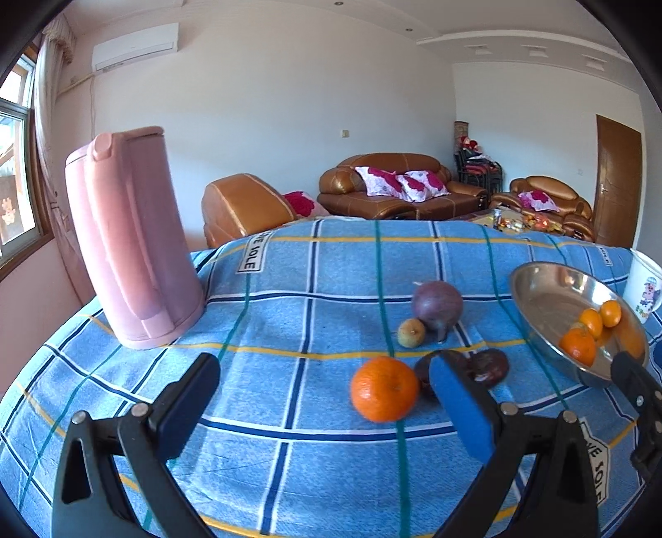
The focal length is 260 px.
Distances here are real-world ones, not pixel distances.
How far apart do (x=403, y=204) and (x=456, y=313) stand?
2035 millimetres

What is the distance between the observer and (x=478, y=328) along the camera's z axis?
225 mm

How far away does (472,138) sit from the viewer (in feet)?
10.653

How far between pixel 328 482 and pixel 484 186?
404.7 centimetres

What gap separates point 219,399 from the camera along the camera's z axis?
0.581 ft

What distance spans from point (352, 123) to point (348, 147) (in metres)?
0.301

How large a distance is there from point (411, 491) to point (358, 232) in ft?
0.926

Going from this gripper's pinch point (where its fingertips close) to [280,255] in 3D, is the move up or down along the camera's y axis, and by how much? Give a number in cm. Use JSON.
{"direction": "up", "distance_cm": 6.9}

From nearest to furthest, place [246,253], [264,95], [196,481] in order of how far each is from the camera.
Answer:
[196,481] < [246,253] < [264,95]

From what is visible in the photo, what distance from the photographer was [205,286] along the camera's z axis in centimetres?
32.8

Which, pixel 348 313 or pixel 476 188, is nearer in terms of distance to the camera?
pixel 348 313

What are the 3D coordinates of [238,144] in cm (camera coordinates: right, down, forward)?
(-77.7, -126.8, 197.3)

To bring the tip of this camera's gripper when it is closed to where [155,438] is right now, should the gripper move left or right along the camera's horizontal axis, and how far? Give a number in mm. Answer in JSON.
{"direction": "left", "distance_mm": 51}

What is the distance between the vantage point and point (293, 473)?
0.412 ft

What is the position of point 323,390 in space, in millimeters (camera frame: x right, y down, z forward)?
(0, 83, 185)

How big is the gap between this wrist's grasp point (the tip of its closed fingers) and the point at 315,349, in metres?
0.102

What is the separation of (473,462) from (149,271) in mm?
306

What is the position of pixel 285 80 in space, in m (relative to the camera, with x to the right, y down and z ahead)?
(-0.380, -2.008, 1.898)

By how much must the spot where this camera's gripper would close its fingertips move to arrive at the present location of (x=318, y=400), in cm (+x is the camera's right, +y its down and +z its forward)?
(-0.3, 5.4, 4.6)

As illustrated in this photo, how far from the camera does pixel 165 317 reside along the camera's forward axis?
0.231 meters

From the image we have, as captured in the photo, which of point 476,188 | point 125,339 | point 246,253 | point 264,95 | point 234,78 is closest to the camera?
point 125,339

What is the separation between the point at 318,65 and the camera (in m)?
1.966

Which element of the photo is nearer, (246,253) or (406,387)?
(406,387)

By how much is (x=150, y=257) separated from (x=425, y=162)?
137.56 inches

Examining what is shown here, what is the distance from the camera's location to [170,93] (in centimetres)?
142.6

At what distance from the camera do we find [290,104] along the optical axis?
6.711 ft
